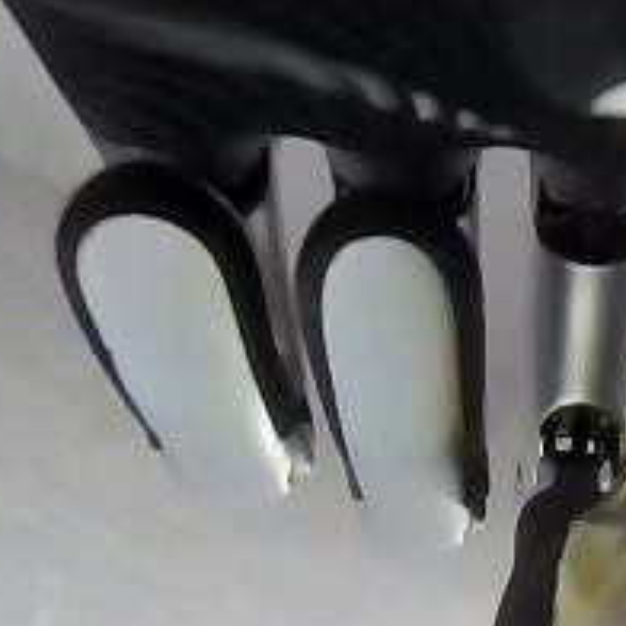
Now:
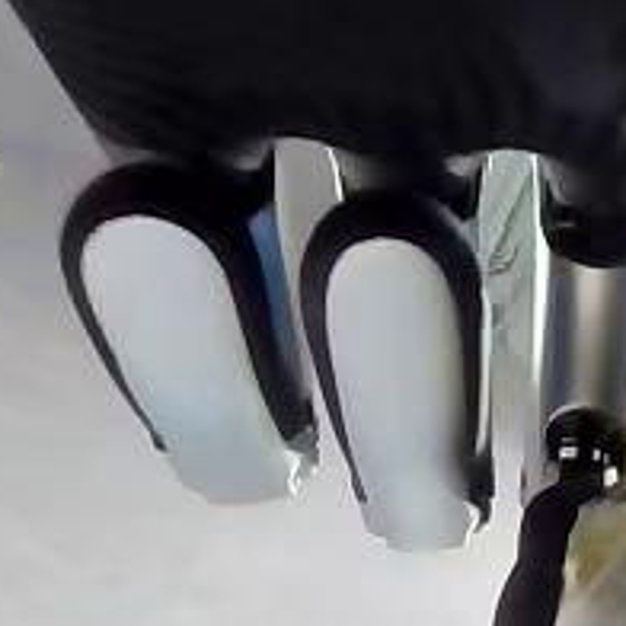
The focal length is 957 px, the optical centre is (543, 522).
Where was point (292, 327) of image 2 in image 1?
on the gripper
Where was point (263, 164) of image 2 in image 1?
on the gripper
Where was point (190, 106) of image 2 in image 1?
on the gripper
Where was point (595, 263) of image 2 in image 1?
on the gripper
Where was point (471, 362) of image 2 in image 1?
on the gripper
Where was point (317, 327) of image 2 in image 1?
on the gripper
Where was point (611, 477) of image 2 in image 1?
on the gripper
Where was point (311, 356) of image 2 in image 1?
on the gripper
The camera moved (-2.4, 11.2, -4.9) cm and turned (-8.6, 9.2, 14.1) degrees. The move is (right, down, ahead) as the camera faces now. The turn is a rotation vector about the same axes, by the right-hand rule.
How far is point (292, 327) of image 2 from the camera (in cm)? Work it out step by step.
Same point in image 1: it moves with the camera, so can't triangulate
Estimated depth ≈ 10.9 cm
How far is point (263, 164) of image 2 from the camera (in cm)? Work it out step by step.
Same point in image 1: it moves with the camera, so can't triangulate
Estimated depth ≈ 9.7 cm
